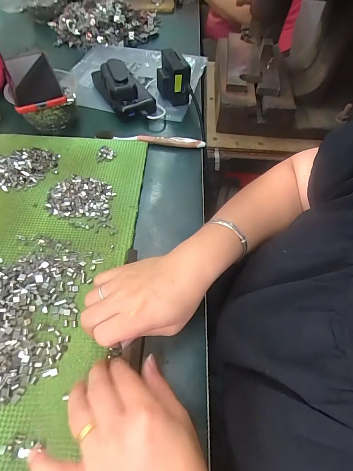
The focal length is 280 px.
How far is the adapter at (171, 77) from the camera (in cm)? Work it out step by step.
Opposite edges: (173, 50), (173, 106)
Actual size ≈ 10.3 cm
Size in pixels = 106 − 50 = 56 px
Depth = focal length × actual size ÷ size in pixels = 280 × 10.3 ÷ 56 = 51.5 cm
